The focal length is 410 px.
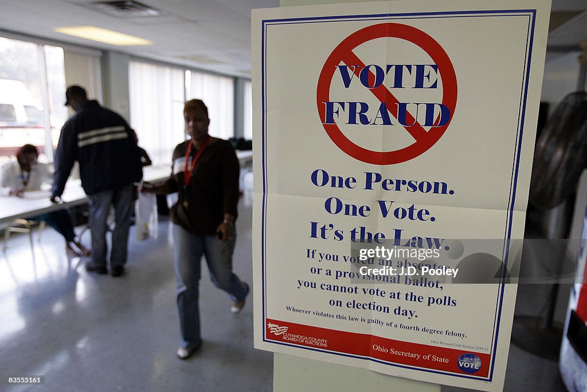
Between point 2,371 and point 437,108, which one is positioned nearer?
point 437,108

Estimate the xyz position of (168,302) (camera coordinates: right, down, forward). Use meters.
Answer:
(-0.97, 0.82, 3.14)

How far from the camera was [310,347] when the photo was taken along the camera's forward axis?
92cm

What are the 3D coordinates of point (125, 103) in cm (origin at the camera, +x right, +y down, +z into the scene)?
(-251, -138, 606)

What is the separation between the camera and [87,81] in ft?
18.2

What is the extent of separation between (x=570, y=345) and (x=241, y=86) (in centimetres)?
884

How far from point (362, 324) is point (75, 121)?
3.29 meters

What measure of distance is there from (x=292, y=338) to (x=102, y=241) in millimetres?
3216

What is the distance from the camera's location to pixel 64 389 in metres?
2.13

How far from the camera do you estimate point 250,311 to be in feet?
9.95

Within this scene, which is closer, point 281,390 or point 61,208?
point 281,390

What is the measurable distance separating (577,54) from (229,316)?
4964 mm

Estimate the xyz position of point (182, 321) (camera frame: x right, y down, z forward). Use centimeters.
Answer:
(-66, 74, 239)

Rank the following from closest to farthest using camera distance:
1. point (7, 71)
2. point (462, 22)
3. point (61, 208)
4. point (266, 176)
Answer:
point (462, 22) < point (266, 176) < point (61, 208) < point (7, 71)

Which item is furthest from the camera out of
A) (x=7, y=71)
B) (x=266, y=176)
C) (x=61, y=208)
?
(x=7, y=71)

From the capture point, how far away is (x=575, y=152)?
239 centimetres

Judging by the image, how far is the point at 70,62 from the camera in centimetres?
528

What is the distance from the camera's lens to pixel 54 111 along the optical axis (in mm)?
5281

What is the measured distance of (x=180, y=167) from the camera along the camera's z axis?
2338 mm

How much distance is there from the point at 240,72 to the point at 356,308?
822cm

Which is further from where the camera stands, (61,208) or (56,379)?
(61,208)

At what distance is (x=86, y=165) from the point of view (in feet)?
11.2

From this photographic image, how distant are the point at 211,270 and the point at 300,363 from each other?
164 centimetres
